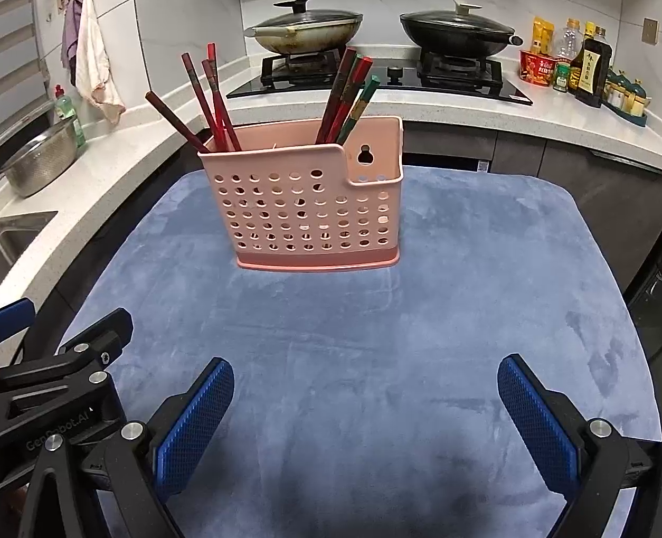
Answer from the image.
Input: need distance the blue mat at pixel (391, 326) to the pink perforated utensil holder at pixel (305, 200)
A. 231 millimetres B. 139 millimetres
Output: B
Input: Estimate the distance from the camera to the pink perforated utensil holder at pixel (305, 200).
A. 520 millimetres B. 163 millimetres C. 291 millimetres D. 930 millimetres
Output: C
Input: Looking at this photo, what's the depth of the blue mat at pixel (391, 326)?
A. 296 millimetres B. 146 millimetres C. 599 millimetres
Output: A
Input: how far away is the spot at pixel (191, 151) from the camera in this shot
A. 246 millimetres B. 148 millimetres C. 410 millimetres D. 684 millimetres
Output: D
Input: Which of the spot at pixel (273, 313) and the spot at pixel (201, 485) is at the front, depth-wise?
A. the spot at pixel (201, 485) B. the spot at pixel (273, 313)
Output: A
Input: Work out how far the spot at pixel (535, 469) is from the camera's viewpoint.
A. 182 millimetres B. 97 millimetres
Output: A
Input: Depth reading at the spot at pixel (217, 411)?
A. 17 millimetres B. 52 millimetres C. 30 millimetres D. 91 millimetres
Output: D
